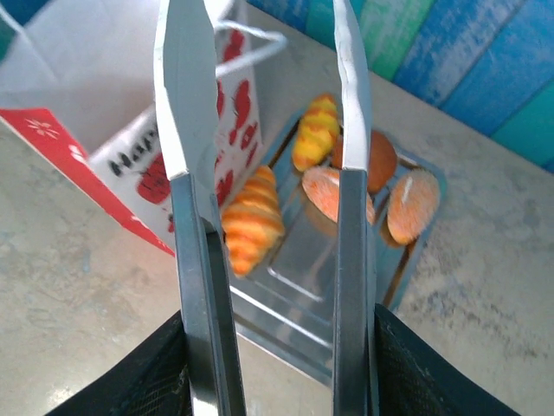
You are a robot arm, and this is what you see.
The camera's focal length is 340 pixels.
Prompt: I'd like the distance from the camera to the spot at pixel (267,207).
a. 17.2 inches
b. 26.6 inches
Response: a. 17.2 inches

Prompt: Check whether the spot at pixel (520,272) lies at a greater depth than the spot at pixel (94,191).
a. Yes
b. No
Response: a. Yes

Prompt: how far is the spot at pixel (520,272) from the spot at pixel (155,321) in real life
a. 10.0 inches
b. 19.7 inches
Response: b. 19.7 inches

Prompt: At what distance from the camera does the spot at pixel (155,321) appear?
a. 16.8 inches
b. 27.9 inches
Response: a. 16.8 inches

Prompt: Which of the two, the spot at pixel (132,180) or the spot at pixel (91,25), is further from the camera?
a. the spot at pixel (132,180)
b. the spot at pixel (91,25)
Response: b. the spot at pixel (91,25)

Prompt: camera to the spot at pixel (160,163) distance pls
a. 2.8 inches
b. 4.4 inches
c. 6.9 inches
d. 10.9 inches
Response: d. 10.9 inches

